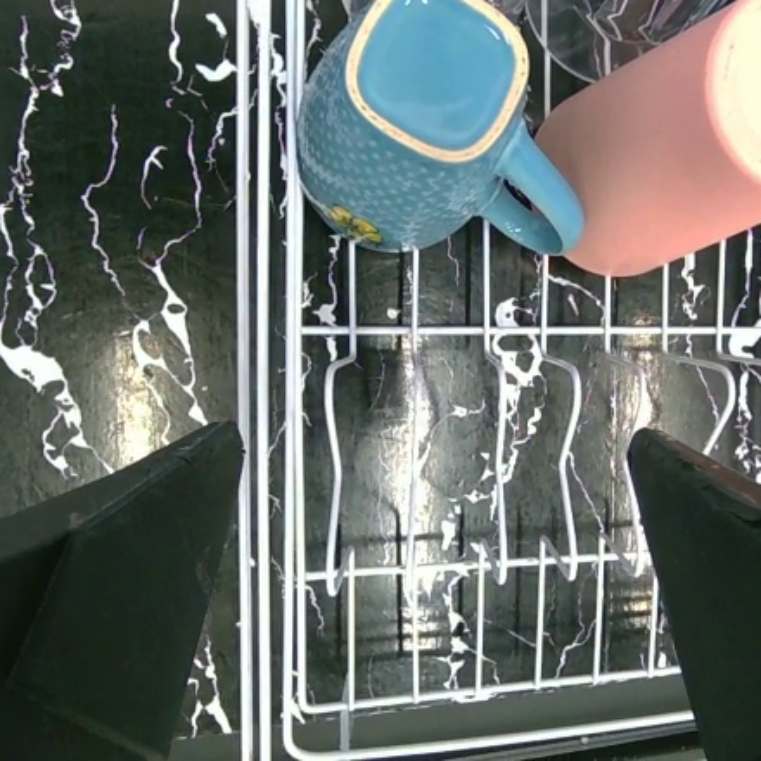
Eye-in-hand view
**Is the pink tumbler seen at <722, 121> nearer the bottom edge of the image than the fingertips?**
No.

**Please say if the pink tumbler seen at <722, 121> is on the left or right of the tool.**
From what I can see, right.

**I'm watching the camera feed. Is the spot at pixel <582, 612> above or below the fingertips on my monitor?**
The spot at pixel <582, 612> appears below the fingertips in the picture.

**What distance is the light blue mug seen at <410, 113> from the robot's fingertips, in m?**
About 0.097 meters.

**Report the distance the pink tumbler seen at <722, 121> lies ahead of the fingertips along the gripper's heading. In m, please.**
Roughly 0.085 meters ahead of the tips.

